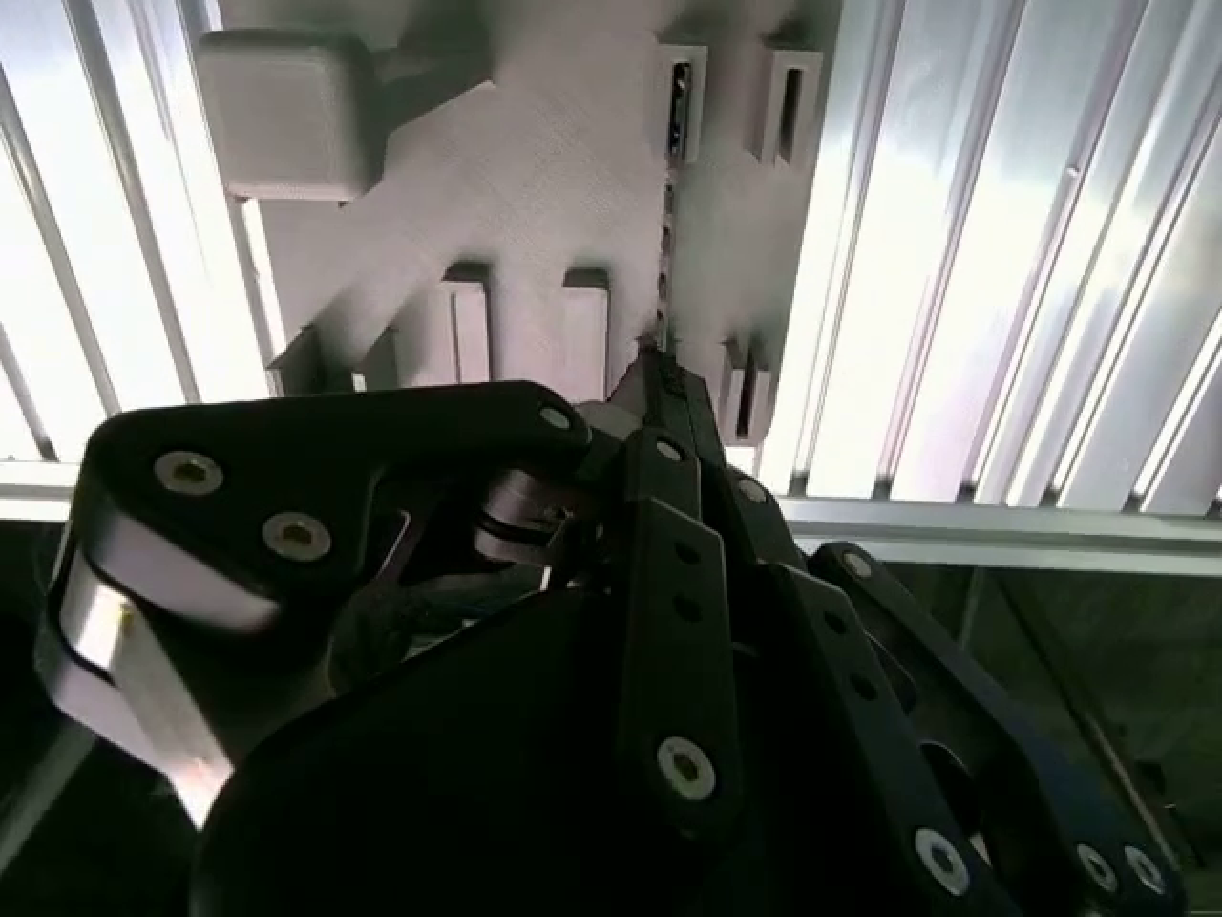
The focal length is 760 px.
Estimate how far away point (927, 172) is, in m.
0.276
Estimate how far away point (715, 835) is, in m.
0.062
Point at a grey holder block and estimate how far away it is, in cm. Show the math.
Position in the image: (787, 109)
Edge pixels: (782, 159), (792, 50)
Size in pixels = sqrt((792 - 782)**2 + (159 - 50)**2) = 109 px
Physical size ~ 3.3 cm
Distance from the camera = focal length * physical size / size in pixels = 760 * 3.3 / 109 = 23.0 cm
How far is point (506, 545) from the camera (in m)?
0.113
